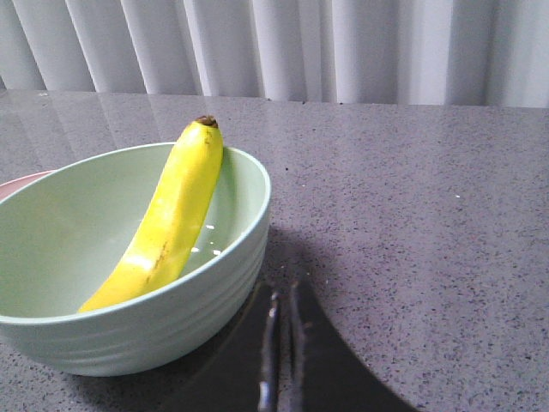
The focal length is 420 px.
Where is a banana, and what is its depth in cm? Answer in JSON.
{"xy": [153, 261], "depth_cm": 29.1}
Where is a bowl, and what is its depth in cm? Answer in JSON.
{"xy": [69, 225], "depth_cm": 33.0}
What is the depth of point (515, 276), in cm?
30.6
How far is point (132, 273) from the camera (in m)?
0.286
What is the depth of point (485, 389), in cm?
23.6
